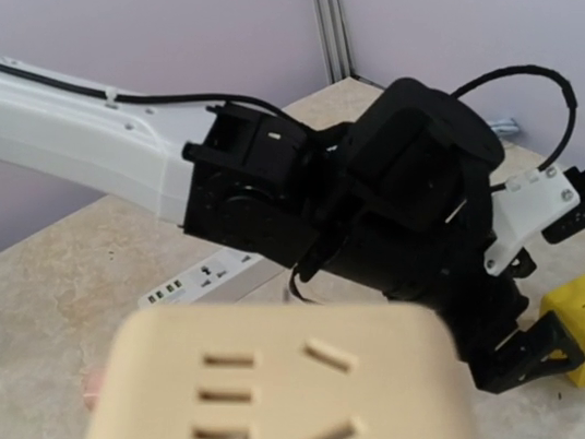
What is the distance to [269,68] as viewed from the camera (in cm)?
92.5

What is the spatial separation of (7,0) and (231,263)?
46.3cm

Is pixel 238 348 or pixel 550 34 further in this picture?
pixel 550 34

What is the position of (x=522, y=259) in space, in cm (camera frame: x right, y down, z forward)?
(18.4, 3.1, 42.9)

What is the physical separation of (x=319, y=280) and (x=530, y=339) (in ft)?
0.891

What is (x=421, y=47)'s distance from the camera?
80.1 cm

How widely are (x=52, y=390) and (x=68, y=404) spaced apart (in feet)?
0.103

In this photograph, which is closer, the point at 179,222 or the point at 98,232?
the point at 179,222

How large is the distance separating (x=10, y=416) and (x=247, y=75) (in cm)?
63.2

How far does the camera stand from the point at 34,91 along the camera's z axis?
29.8 centimetres

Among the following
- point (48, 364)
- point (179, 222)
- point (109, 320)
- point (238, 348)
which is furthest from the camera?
point (109, 320)

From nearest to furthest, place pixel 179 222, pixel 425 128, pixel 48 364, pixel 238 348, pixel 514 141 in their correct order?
pixel 238 348
pixel 425 128
pixel 179 222
pixel 48 364
pixel 514 141

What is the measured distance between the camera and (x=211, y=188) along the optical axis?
0.983ft

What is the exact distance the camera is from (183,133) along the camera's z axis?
30.3 cm

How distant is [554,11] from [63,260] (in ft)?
2.199

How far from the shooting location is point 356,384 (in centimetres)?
6.4

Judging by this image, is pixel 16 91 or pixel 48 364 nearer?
pixel 16 91

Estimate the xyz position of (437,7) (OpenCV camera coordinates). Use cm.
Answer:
(20.0, -29.2, 73.2)

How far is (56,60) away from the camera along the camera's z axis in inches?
28.48

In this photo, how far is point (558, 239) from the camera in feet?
1.115

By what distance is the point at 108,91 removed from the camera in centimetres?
31.2

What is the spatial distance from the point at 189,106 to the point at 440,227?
16.7 cm

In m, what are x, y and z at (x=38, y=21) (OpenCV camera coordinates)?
(-0.341, -0.270, 0.687)
